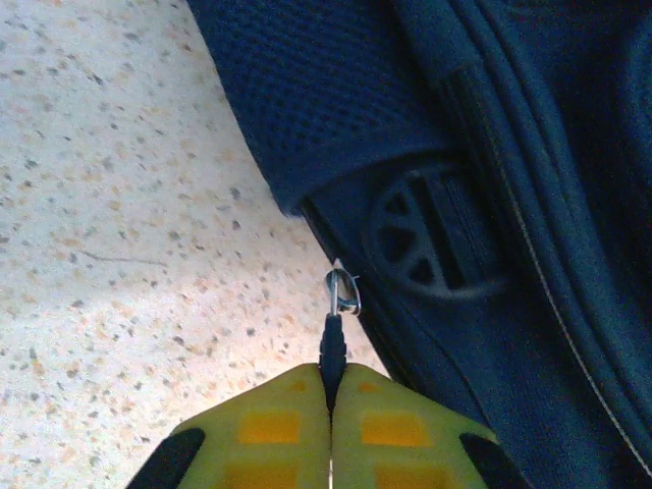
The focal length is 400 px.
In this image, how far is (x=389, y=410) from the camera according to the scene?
0.071m

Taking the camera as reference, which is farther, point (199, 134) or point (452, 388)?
point (199, 134)

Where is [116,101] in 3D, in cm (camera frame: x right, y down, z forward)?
(-7.4, -5.1, 13.9)

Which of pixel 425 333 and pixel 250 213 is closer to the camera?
pixel 425 333

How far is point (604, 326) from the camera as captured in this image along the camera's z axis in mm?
75

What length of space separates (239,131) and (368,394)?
110 millimetres

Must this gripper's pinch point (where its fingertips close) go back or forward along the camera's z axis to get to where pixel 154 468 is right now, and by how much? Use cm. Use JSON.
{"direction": "back", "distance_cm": 3.9}

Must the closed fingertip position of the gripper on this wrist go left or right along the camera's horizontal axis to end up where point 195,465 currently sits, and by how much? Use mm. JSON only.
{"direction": "left", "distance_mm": 20}

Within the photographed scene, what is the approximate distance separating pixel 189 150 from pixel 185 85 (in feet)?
0.079

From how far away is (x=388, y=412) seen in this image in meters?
0.070

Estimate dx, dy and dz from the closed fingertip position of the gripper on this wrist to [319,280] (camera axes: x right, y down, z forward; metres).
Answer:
(-0.004, -0.020, 0.061)

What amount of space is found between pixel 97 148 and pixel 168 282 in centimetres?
5.3

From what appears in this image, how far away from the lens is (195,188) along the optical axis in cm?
14.5

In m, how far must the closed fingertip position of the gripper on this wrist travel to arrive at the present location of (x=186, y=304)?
0.073

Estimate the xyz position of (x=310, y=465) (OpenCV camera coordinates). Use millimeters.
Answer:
(-2, 31, 55)

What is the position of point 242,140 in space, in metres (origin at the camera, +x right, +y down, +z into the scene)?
(-0.031, -0.039, 0.149)

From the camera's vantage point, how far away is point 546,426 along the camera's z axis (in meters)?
0.082

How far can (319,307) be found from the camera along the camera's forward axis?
0.154 m

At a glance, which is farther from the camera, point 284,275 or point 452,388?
point 284,275

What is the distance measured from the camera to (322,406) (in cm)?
7.1

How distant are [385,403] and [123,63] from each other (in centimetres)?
14.2

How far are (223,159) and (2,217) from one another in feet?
0.247

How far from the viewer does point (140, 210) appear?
0.140 metres

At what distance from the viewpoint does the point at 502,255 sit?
3.28 inches

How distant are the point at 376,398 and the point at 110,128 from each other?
0.419 ft
